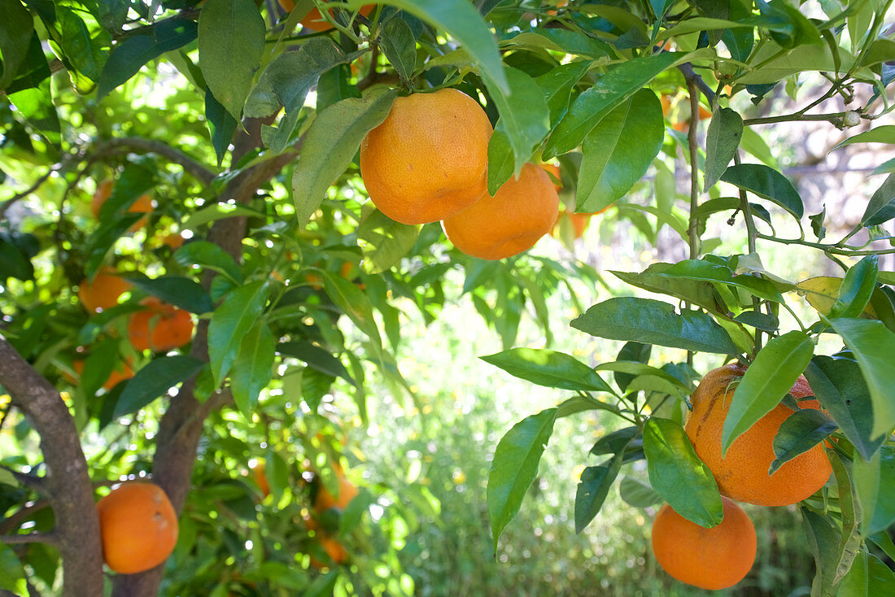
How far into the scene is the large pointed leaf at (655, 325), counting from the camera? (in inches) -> The large pointed leaf at (655, 325) sits 20 inches from the camera.
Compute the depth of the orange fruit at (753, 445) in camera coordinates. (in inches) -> From the viewpoint of this photo, the orange fruit at (753, 445) is 20 inches away.
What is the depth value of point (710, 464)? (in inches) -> Point (710, 464) has a depth from the camera of 21 inches.
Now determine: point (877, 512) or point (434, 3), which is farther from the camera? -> Comparing how far point (877, 512) and point (434, 3) are from the camera, the farther is point (877, 512).
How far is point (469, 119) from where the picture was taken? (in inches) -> In this image, the depth of point (469, 119) is roughly 20 inches.
